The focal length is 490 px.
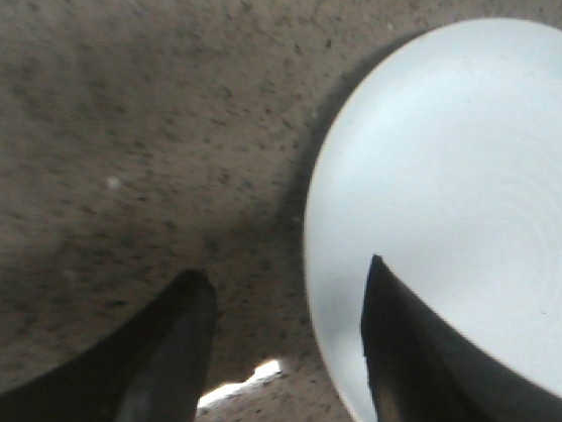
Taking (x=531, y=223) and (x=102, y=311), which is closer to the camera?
(x=102, y=311)

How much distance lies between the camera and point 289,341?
0.18m

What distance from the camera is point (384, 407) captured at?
0.11 metres

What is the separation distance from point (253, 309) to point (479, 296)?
0.09 meters

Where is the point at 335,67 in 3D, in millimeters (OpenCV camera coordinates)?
(21, -56, 189)

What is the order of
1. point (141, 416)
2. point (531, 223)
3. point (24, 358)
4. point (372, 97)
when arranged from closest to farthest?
point (141, 416), point (24, 358), point (372, 97), point (531, 223)

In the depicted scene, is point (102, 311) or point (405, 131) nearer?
point (102, 311)

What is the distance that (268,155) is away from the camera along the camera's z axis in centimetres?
18.1

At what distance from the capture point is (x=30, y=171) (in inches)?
6.31

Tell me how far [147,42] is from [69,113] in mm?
36

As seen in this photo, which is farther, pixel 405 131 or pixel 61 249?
pixel 405 131

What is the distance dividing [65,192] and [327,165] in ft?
0.28

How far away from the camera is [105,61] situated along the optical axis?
0.552ft

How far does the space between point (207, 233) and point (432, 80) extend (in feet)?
0.34

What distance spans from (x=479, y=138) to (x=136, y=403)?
6.67 inches

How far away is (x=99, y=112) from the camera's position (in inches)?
6.57

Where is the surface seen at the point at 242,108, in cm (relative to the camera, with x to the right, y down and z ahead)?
(-1.4, -3.7, 17.9)

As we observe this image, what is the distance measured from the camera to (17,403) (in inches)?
2.83

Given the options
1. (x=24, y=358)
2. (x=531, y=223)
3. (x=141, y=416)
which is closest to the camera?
(x=141, y=416)

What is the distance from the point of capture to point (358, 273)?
18.2 cm

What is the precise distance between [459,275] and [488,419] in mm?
133

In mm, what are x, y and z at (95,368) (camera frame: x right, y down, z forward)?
(-30, 26, 82)

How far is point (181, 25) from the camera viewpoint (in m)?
0.17
